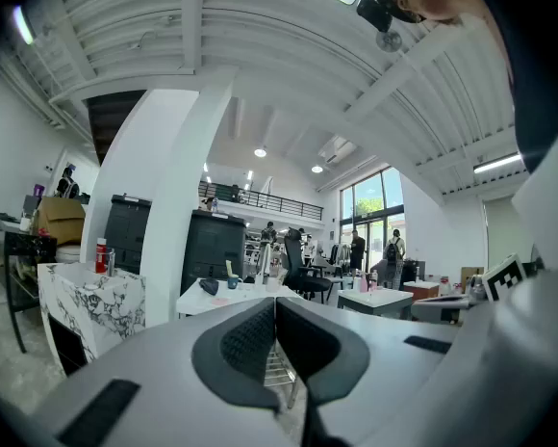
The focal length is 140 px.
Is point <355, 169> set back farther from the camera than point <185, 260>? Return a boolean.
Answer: True
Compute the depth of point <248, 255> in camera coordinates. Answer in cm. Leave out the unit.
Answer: 522
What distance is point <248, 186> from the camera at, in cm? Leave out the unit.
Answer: 638
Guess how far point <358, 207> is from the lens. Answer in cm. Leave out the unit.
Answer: 572
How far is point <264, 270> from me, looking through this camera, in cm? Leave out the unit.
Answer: 102
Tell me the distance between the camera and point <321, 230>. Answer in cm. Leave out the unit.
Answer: 695
